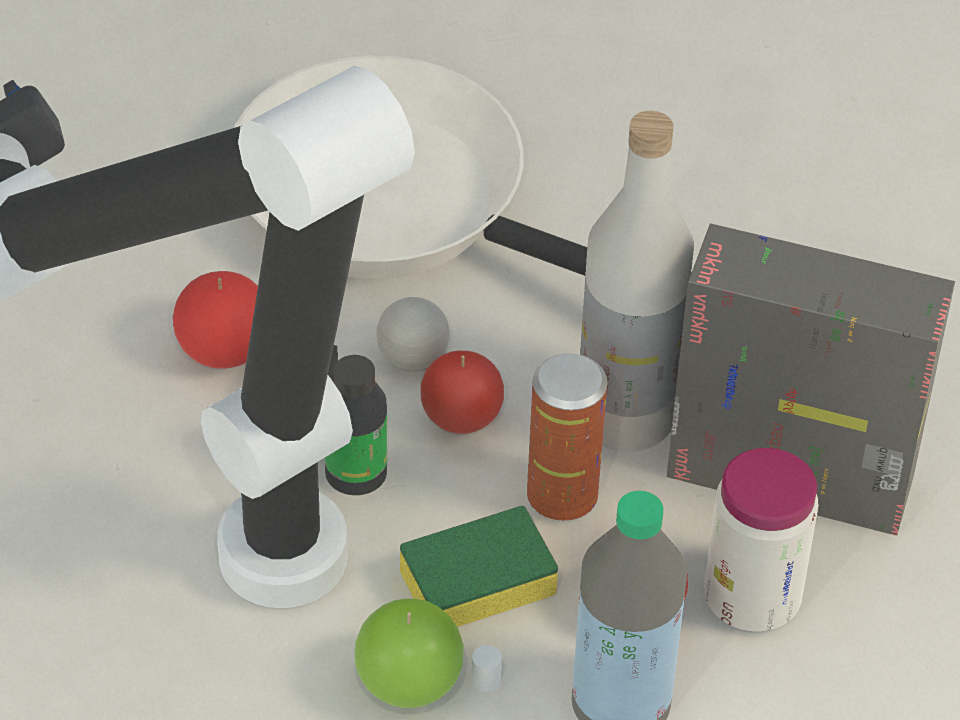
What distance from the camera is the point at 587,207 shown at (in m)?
2.278

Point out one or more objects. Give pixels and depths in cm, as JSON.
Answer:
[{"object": "cap", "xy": [486, 668], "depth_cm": 193.3}, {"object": "ball", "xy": [413, 333], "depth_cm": 211.3}]

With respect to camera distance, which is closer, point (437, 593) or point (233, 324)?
point (437, 593)

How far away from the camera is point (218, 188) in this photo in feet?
5.519

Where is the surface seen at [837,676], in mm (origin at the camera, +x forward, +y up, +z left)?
(1968, -224, -253)

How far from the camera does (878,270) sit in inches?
76.37

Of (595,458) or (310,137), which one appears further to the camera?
(595,458)

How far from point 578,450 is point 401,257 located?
0.266 metres

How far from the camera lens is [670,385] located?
6.785 feet

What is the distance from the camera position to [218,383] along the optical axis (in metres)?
2.141

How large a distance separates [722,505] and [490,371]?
24.4cm

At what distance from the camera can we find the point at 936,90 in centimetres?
238.2

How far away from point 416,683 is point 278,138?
1.514ft

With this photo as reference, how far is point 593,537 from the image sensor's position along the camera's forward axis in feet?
6.718

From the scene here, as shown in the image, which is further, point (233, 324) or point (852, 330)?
point (233, 324)

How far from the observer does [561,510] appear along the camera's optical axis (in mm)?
2043

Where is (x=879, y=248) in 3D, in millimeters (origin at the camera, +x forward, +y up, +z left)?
(2253, 90, -323)

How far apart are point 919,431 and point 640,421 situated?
0.220 meters
